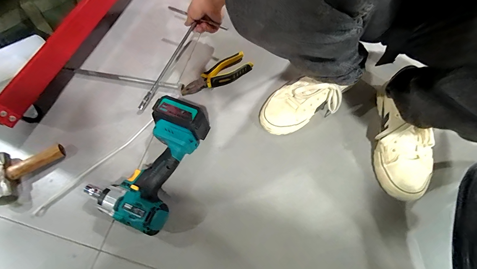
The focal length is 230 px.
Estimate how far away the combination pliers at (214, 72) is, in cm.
59.0
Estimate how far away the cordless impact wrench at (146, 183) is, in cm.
46.3
